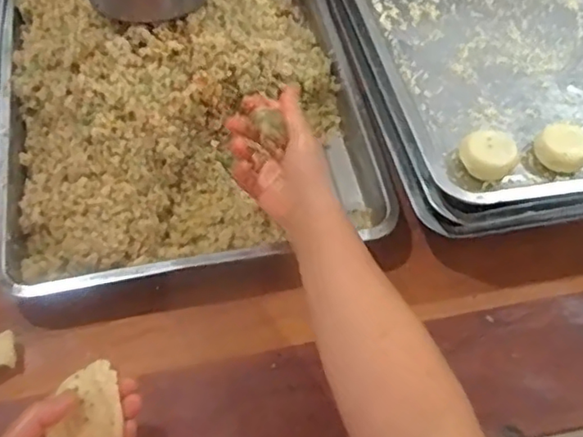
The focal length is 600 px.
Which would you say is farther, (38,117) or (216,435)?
(38,117)

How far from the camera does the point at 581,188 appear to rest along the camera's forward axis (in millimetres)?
560

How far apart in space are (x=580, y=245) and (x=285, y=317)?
1.064ft

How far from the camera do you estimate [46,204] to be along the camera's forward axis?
587 mm

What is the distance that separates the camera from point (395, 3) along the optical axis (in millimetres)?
740

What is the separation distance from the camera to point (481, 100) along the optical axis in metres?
0.66

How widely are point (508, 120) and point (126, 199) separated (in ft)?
1.33

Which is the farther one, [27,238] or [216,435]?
[27,238]

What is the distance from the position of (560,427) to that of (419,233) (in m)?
0.22

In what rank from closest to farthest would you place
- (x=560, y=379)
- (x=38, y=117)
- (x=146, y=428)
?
(x=146, y=428) → (x=560, y=379) → (x=38, y=117)

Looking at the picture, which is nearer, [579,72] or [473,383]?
[473,383]

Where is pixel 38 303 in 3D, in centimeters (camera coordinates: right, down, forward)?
(-24.7, 8.2, 57.9)

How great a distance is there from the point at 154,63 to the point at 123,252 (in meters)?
0.20

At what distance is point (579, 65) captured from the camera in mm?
705

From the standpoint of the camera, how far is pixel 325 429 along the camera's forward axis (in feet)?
1.77

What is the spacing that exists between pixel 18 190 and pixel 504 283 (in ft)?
1.65

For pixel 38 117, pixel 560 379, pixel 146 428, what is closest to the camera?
pixel 146 428

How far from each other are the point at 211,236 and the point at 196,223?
2.5 centimetres

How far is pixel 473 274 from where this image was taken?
0.63m

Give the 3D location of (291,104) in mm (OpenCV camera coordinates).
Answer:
(-1, -103, 543)

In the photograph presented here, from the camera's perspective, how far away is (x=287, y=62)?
671 mm

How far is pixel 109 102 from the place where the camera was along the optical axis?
0.59 meters

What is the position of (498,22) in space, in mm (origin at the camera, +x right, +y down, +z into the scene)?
(247, -235, 728)
